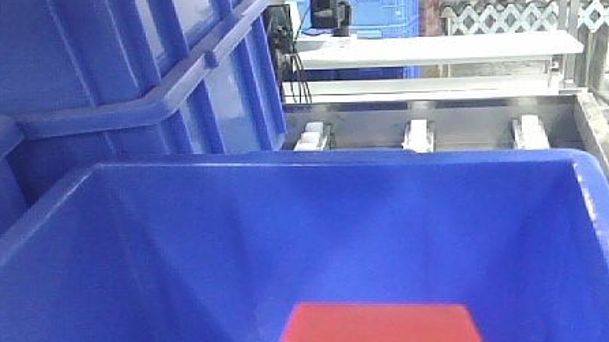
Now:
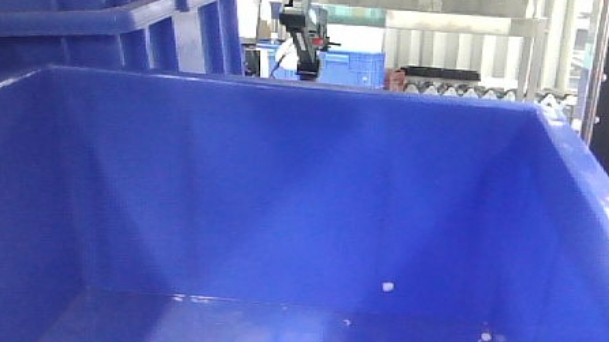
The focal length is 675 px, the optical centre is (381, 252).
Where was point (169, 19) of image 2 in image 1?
[201, 83]
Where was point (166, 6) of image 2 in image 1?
[197, 69]
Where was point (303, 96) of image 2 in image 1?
[337, 169]
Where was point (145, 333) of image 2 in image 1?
out of view
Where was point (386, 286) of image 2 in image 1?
hidden
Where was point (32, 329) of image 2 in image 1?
out of view
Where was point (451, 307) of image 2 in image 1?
out of view
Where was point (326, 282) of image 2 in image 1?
hidden
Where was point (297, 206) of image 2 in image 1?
[344, 266]
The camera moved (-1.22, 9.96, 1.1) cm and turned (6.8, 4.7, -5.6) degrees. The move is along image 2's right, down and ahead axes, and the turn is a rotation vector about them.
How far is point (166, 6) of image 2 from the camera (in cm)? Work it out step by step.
Same point in image 1: (197, 69)
Lens distortion: small
With the camera's turn undone = (197, 69) rotated by (-6.8, -4.7, 5.6) degrees = (157, 130)
Disparity in y = 130 - 6 = 124 px
Pixels from centre = 130 - 252 = -122 px
Depth = (focal length * move down - pixels from centre * move ahead) / disparity = (675 * 9.96 - (-122) * 1.1) / 124 = (6723 - (-134.2)) / 124 = 6857.2 / 124 = 55.3 cm
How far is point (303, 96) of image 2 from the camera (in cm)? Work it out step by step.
Same point in image 1: (337, 169)
Lens distortion: small
With the camera's turn undone = (337, 169) rotated by (-6.8, -4.7, 5.6) degrees = (286, 242)
Disparity in y = 242 - 96 = 146 px
Pixels from centre = 242 - 252 = -10 px
Depth = (focal length * move down - pixels from centre * move ahead) / disparity = (675 * 9.96 - (-10) * 1.1) / 146 = (6723 - (-11)) / 146 = 6734 / 146 = 46.1 cm
